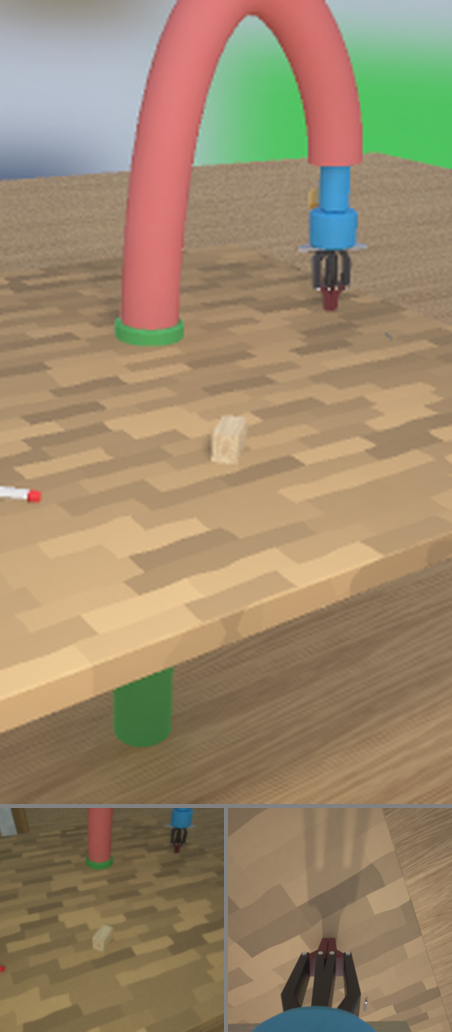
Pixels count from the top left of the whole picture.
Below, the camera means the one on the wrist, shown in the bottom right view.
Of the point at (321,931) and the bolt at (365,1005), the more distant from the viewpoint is the bolt at (365,1005).
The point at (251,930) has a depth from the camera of 5.5 in.
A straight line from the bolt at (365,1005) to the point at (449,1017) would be 75.7 in long.
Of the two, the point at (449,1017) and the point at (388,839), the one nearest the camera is the point at (388,839).
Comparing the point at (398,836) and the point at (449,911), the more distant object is the point at (449,911).
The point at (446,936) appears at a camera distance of 37.2 in.
